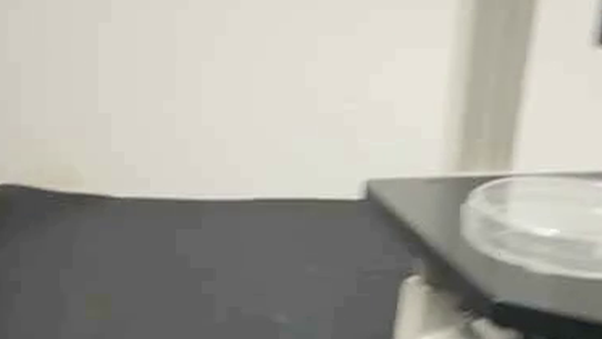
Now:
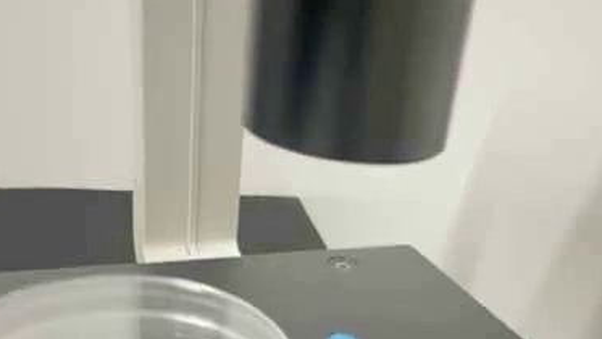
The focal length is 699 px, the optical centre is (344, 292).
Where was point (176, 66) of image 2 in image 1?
[485, 77]
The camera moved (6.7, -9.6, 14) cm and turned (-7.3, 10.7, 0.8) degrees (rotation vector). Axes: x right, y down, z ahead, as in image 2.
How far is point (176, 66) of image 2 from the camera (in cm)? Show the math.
In image 1: (485, 77)
Lens distortion: small
Without the rotation = (485, 77) rotated by (7.3, -10.7, -0.8) degrees = (352, -21)
Shift in x = 352 − 176 = 176 px
Pixels from centre = 352 − 344 = 8 px
Depth = (focal length × move right − pixels from centre × move ahead) ÷ shift = (699 × 6.7 − 8 × 14) ÷ 176 = (4683.3 − 112) ÷ 176 = 4571.3 ÷ 176 = 26.0 cm
